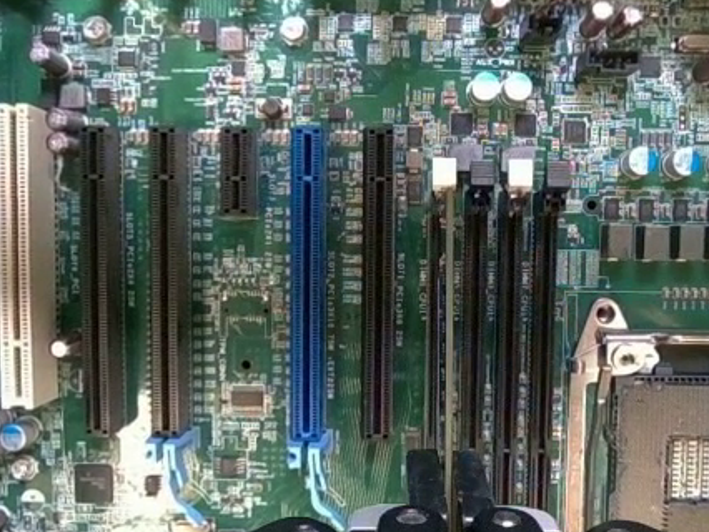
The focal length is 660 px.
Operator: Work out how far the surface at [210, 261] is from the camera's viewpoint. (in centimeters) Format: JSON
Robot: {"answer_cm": 19.8}
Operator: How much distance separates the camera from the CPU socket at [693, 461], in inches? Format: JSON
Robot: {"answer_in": 7.4}
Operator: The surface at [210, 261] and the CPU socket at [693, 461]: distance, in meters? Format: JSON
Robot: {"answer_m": 0.156}
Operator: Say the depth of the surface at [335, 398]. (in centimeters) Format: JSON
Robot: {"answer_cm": 19.6}
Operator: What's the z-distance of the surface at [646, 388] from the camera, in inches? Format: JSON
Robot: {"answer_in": 7.4}
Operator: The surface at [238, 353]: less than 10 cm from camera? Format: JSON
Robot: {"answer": false}
